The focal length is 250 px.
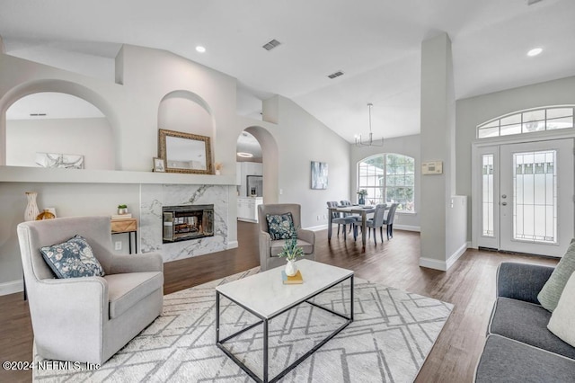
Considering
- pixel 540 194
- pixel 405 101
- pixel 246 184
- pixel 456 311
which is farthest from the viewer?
pixel 246 184

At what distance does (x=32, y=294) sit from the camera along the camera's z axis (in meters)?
1.77

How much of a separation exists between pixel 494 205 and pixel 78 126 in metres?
8.56

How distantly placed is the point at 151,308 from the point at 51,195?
2.36 metres

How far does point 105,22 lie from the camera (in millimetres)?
3264

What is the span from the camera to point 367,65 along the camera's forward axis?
466 centimetres

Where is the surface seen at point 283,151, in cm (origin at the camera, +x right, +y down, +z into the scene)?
(-10, -97, 613)

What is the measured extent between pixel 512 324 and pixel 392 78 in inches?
186

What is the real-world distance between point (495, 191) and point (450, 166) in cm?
174

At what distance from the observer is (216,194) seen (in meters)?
4.87

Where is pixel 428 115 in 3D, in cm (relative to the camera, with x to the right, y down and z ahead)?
(213, -115, 384)

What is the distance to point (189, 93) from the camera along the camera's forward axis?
455cm

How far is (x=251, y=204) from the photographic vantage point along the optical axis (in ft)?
29.2

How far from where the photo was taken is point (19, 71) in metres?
3.01

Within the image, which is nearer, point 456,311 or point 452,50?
point 456,311

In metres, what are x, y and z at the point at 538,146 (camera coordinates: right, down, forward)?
(4.41, -0.78, 4.46)

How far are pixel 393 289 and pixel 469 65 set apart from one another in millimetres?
3991

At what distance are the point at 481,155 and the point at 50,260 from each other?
259 inches

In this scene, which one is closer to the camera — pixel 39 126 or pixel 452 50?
pixel 452 50

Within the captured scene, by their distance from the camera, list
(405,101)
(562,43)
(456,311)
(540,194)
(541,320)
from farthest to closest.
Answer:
1. (405,101)
2. (540,194)
3. (562,43)
4. (456,311)
5. (541,320)

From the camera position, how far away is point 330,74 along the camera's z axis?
5027 mm

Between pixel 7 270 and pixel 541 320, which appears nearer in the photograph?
pixel 541 320

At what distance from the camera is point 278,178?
6039 mm
